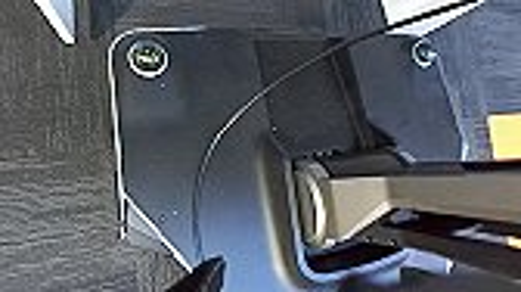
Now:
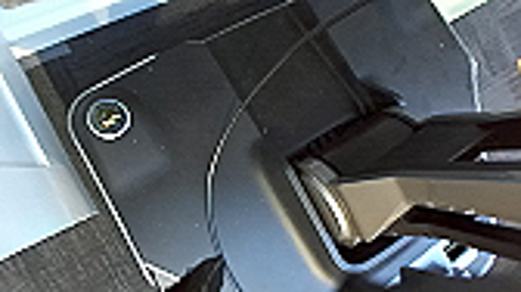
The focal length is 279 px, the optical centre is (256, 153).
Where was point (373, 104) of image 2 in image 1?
[374, 142]
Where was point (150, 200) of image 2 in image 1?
[153, 141]
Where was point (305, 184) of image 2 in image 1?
[297, 180]
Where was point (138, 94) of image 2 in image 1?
[180, 51]
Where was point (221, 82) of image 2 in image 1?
[254, 71]
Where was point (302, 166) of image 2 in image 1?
[300, 163]
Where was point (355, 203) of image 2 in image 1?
[339, 199]
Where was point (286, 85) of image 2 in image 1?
[305, 100]
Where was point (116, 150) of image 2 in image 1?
[142, 86]
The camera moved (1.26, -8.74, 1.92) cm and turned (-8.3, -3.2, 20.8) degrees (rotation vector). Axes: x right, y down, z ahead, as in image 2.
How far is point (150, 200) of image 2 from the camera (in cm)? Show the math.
In image 1: (153, 141)
Lens distortion: small
With the camera's turn undone = (153, 141) rotated by (8.3, 3.2, -20.8) degrees = (165, 136)
Shift in y = 136 - 200 = -64 px
Pixels from centre = 136 - 153 = -17 px
Depth = (focal length * move down - pixels from centre * move ahead) / shift = (279 * (-8.74) - (-17) * 1.92) / (-64) = (-2438.46 - (-32.64)) / (-64) = -2405.82 / (-64) = 37.6 cm
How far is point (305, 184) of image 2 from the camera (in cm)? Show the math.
In image 1: (297, 180)
Lens distortion: small
With the camera's turn undone = (297, 180) rotated by (8.3, 3.2, -20.8) degrees = (312, 121)
Shift in y = 121 - 184 = -63 px
Pixels from centre = 121 - 153 = -32 px
Depth = (focal length * move down - pixels from centre * move ahead) / shift = (279 * (-8.74) - (-32) * 1.92) / (-63) = (-2438.46 - (-61.44)) / (-63) = -2377.02 / (-63) = 37.7 cm
